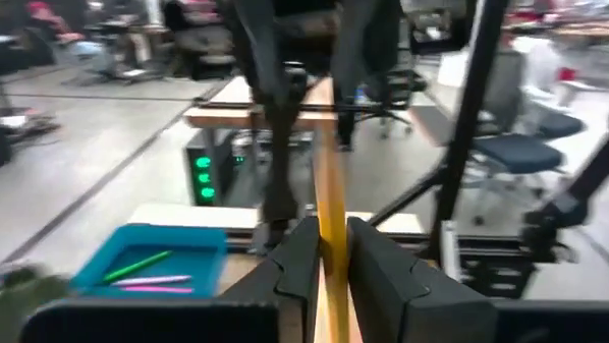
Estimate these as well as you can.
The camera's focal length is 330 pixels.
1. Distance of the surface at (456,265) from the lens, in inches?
27.0 inches
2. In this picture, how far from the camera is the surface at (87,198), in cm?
263.7 centimetres
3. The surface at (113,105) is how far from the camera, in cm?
492.6 centimetres
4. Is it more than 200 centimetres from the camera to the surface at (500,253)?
no
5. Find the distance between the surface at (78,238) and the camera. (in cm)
219.9 centimetres
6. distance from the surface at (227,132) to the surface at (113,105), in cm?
367.0 centimetres
